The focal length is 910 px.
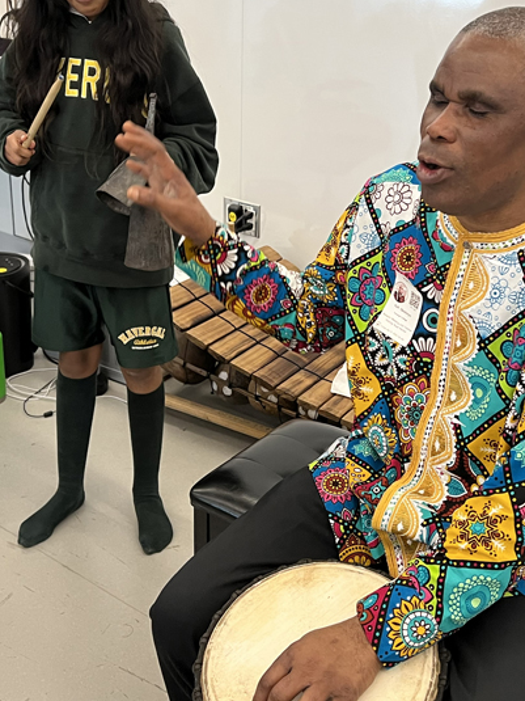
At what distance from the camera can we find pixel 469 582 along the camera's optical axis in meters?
1.23

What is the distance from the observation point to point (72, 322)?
7.03 feet

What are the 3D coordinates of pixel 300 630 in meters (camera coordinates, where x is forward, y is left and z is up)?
(1.24, -0.05, -0.37)

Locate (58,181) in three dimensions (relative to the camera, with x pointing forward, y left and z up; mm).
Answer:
(1984, 450, 373)

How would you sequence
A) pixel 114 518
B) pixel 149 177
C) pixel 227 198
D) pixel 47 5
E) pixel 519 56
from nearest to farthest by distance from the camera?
pixel 519 56 < pixel 149 177 < pixel 47 5 < pixel 114 518 < pixel 227 198

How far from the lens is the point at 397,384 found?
137 cm

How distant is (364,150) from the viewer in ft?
9.34

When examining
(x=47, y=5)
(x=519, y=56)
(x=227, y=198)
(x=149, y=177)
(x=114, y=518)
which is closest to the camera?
(x=519, y=56)

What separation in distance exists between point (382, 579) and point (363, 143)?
1824 millimetres

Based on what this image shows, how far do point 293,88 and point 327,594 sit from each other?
2.02m

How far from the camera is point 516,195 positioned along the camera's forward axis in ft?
4.02

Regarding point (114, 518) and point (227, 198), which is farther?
point (227, 198)

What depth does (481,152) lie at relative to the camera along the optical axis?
1160 mm

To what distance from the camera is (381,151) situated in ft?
9.25

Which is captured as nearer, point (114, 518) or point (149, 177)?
point (149, 177)

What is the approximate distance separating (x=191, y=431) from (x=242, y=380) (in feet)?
0.95

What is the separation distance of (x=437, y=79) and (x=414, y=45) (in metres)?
1.58

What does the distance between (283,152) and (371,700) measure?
2.17 m

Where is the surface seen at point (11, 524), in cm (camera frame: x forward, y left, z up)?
(240, 65, -45)

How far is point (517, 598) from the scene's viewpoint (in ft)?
4.21

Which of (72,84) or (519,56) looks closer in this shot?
(519,56)

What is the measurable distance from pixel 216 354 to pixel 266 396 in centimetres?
19

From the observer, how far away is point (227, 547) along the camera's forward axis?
57.4 inches
